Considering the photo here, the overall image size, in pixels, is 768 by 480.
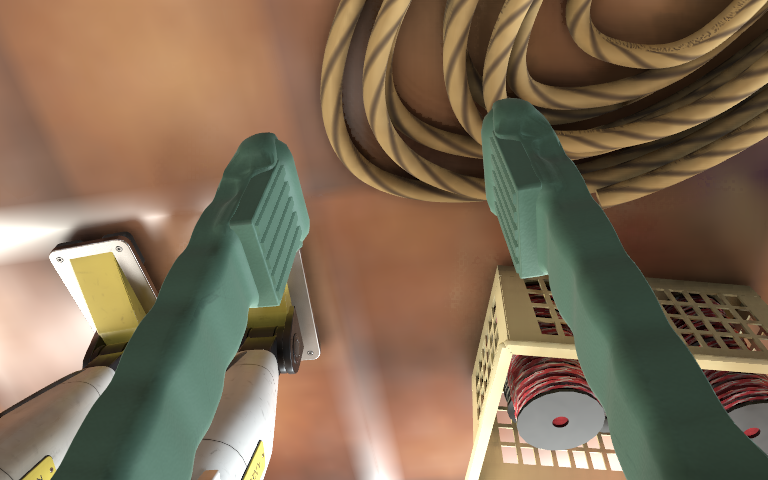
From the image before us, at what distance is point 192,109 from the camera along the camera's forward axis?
2.310ft

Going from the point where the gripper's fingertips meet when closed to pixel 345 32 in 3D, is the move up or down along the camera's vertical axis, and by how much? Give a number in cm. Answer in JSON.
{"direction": "up", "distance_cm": 18.8}

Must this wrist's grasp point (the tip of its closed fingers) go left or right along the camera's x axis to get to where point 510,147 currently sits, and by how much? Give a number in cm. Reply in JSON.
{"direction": "right", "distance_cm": 2.8}

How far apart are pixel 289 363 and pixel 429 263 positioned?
214 mm

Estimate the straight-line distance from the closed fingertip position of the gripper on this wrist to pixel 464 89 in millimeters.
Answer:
492

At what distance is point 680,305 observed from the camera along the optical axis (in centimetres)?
77.2

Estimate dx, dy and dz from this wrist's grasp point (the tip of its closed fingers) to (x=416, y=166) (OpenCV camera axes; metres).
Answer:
(0.034, -0.062, 0.520)

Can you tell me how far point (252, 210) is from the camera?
14.5cm

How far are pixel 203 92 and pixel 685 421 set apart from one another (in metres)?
0.680

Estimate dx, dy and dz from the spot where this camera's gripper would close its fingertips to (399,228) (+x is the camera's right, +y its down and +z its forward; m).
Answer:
(0.017, 0.004, 0.609)

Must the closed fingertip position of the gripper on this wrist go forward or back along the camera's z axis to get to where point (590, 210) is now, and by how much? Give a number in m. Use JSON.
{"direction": "back", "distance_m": 0.050}

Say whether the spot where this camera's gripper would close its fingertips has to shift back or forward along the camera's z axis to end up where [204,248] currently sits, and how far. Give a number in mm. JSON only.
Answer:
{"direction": "back", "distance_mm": 37}

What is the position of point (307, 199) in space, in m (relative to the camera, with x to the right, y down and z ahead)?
(-0.092, -0.049, 0.764)

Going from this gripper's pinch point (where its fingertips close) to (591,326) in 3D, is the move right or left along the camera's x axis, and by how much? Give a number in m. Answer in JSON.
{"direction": "right", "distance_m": 0.033}

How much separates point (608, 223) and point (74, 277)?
81.1 cm

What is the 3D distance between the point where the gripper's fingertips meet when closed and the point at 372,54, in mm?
476

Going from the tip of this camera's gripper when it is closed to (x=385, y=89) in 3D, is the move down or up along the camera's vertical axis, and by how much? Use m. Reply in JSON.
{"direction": "up", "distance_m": 0.139}

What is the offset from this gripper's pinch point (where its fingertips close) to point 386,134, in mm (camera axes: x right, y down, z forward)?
(1, -93, 498)

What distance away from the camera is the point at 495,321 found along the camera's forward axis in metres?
0.859

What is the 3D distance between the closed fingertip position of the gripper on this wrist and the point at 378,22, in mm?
473
